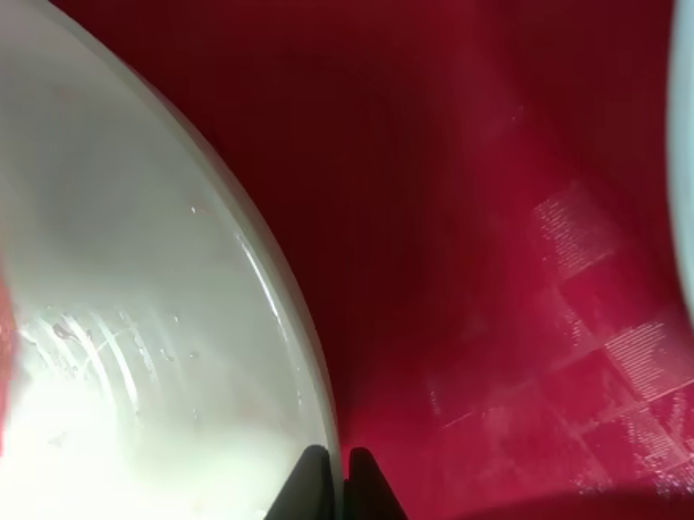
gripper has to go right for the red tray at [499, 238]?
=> yes
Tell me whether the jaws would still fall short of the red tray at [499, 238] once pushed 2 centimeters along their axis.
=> no
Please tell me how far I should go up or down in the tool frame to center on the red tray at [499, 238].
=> 4.2 centimeters up
